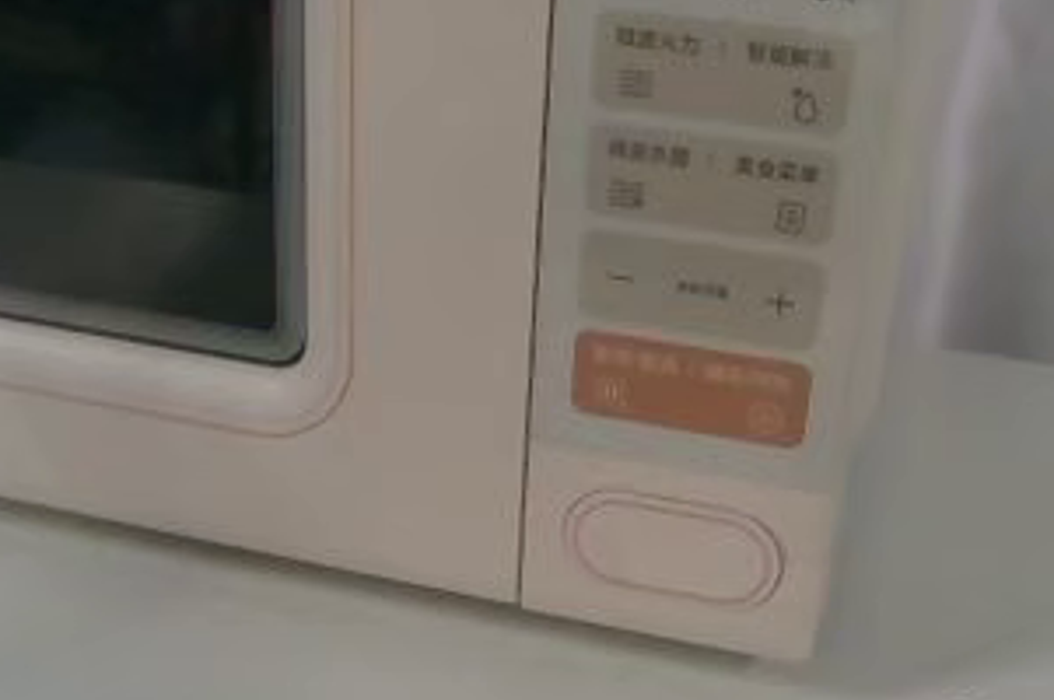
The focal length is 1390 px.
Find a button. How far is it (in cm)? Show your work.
Location: (674, 551)
Edge pixels: (565, 529), (782, 568)
Apparent span = √((782 − 565)² + (568 − 529)²) = 220 px
Real span ≈ 5.7 cm
Distance = focal length × real span ÷ apparent span = 1390 × 5.7 ÷ 220 = 36.0 cm
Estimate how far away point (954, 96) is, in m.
0.644
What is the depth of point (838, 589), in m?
0.422
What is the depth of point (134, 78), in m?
0.352
